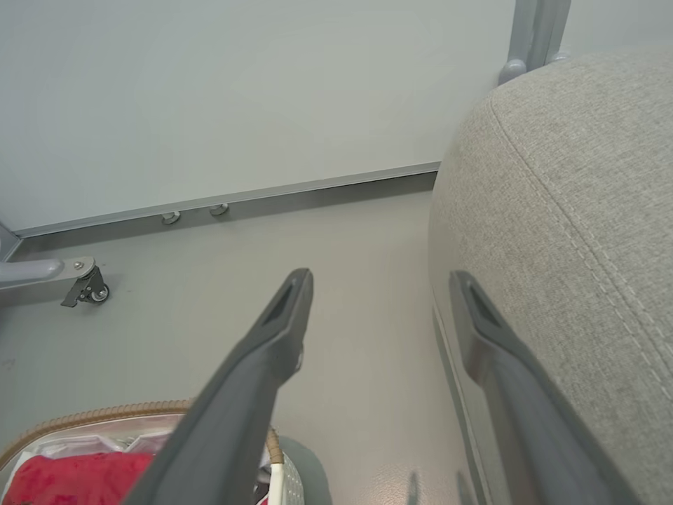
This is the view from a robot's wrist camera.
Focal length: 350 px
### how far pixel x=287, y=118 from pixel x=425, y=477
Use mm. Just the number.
523

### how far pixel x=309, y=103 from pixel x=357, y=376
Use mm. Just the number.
407

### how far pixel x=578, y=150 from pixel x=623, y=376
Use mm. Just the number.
121

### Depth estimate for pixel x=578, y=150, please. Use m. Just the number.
0.177

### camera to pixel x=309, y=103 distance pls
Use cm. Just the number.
53.0

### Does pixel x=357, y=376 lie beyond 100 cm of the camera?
No.

